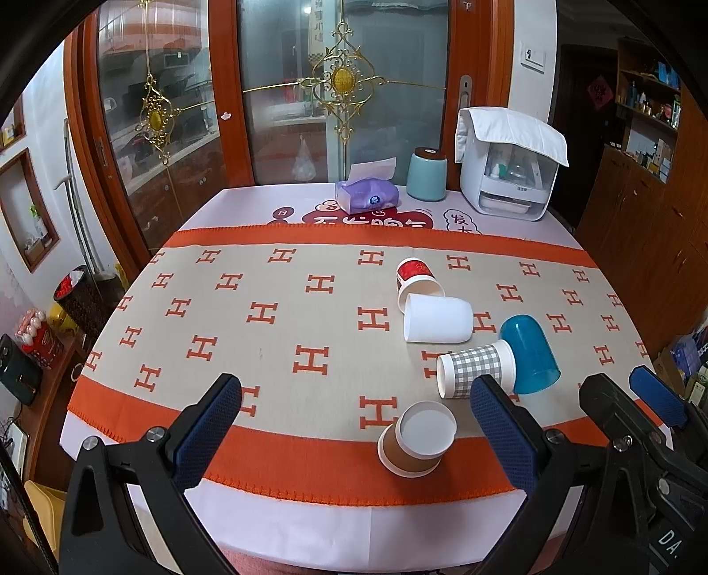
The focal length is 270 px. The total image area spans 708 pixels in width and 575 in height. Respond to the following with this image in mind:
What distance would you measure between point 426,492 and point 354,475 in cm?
8.1

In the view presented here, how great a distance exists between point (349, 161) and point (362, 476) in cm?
81.3

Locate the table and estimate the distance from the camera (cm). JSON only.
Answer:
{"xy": [310, 522], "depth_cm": 20.9}

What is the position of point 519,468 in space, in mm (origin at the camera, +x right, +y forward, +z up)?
(53, 62, -54)

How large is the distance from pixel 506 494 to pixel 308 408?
263 millimetres

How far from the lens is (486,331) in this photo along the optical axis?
1.257ft

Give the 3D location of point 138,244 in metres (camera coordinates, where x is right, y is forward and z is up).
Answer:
(-1.032, 0.994, 0.267)

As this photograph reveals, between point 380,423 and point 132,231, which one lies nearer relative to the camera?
point 380,423

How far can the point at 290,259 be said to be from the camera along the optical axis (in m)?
0.503

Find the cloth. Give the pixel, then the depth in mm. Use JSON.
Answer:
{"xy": [275, 327], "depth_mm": 391}

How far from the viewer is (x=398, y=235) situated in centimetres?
56.3

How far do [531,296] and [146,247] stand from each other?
4.836ft

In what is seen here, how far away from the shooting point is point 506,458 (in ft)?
0.237

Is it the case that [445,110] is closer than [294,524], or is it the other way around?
[294,524]

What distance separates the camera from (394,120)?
0.665 meters

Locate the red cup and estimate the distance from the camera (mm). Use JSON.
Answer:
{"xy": [416, 278], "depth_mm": 366}

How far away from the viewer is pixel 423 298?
352 mm

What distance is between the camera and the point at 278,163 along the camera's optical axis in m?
0.770

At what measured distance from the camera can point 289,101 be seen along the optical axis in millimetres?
624

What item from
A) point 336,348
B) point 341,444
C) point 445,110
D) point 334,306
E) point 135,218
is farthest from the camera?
point 135,218

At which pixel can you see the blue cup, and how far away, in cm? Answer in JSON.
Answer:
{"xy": [529, 361], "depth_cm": 28.1}
